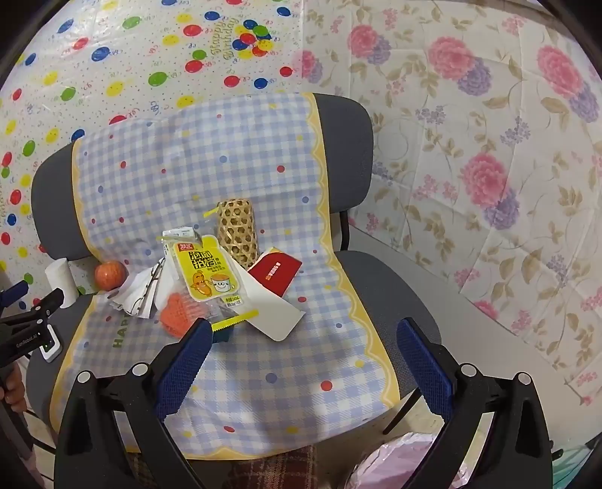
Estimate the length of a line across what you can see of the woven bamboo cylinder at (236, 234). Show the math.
True size ~ 12.3 cm
Edge pixels: (232, 199), (241, 265)
Size in the image = sqrt((241 - 232)**2 + (265 - 199)**2) = 67 px
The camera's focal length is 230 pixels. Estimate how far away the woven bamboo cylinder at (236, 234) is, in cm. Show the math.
Depth = focal length * true size / size in the image = 230 * 12.3 / 67 = 42.2 cm
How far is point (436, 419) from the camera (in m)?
0.553
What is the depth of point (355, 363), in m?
0.297
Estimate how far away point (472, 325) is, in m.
0.465
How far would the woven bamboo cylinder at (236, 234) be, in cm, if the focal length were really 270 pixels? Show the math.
Depth = focal length * true size / size in the image = 270 * 12.3 / 67 = 49.6 cm
